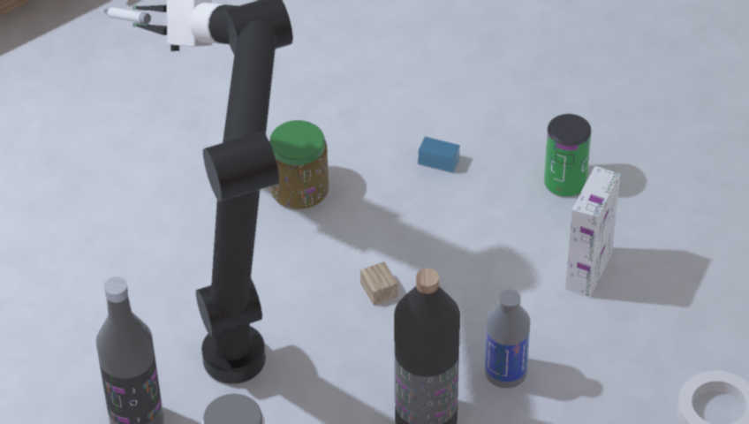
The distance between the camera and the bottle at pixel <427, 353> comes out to 2.93m.
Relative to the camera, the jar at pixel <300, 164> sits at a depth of 3.30m.
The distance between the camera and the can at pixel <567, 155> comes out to 3.31m.
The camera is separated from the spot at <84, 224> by 3.36m.
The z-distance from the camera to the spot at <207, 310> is 3.05m.
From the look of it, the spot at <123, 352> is 2.94m from the camera.
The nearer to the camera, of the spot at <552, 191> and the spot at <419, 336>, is the spot at <419, 336>.
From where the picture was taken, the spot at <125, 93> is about 3.54m away.
